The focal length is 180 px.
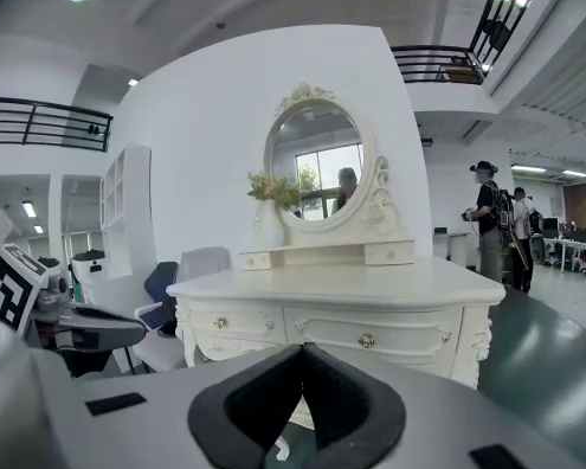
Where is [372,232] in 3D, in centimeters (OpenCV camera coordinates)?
(30.3, -1.1, 64.7)

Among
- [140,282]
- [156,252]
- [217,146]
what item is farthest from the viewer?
[156,252]

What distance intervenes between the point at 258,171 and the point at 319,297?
0.71 metres

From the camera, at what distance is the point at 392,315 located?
0.28 metres

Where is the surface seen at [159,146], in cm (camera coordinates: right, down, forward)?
(-115.8, -79.0, 130.3)

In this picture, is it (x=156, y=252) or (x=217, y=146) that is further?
(x=156, y=252)

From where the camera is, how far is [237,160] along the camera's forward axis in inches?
36.09

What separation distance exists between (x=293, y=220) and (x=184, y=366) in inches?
31.82

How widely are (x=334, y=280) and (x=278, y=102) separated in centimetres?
87.9

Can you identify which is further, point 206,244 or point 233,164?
point 206,244

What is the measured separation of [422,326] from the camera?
253mm

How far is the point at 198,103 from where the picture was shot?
107.4cm

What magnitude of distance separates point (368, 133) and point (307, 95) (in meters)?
0.34

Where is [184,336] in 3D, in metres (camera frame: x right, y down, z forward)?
(-0.434, 0.387, 0.571)

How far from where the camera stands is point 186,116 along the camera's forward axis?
44.60 inches

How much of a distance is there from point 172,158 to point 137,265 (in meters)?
0.90

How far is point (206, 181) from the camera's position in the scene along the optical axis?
40.52 inches

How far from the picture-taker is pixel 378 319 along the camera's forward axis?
0.29m

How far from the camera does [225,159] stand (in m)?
0.95

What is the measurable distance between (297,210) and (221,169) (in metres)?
0.52

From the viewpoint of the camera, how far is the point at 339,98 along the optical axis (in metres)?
0.69

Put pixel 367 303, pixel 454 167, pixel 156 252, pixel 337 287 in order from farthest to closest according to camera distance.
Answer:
1. pixel 454 167
2. pixel 156 252
3. pixel 337 287
4. pixel 367 303
